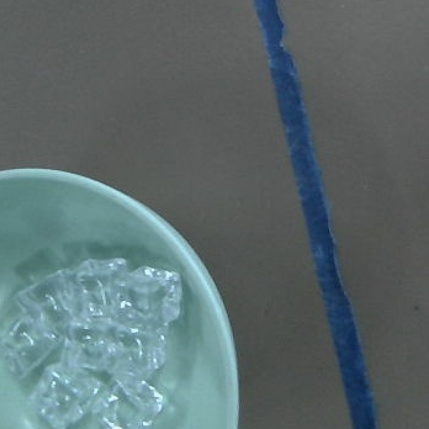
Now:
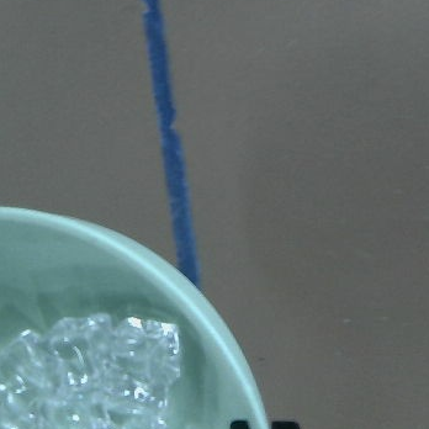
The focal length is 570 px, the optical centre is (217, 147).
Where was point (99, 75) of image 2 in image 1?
out of view
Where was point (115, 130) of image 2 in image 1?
[211, 54]
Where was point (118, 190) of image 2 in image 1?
[221, 124]
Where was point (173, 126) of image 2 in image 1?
[283, 44]
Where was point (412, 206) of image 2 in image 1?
out of view
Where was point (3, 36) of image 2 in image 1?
out of view
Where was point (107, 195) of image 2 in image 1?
[208, 131]
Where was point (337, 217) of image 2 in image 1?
out of view
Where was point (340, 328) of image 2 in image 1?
out of view
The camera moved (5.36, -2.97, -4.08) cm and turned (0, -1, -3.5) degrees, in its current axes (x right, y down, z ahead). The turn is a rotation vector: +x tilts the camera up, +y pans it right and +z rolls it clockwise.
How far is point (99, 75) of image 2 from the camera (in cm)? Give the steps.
In image 1: out of view, so can't triangulate
Depth: about 27.8 cm
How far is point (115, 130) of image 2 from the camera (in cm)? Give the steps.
In image 1: (211, 54)
Lens distortion: small
Without the rotation = (211, 54) rotated by (0, 1, 3.5) degrees = (227, 54)
Disparity in x = 227 - 115 = 112 px
Pixels from centre = 227 - 217 = 10 px
Depth = (focal length * move right - pixels from centre * move ahead) / disparity = (570 * 5.36 - 10 * (-4.08)) / 112 = (3055.2 - (-40.8)) / 112 = 3096 / 112 = 27.6 cm
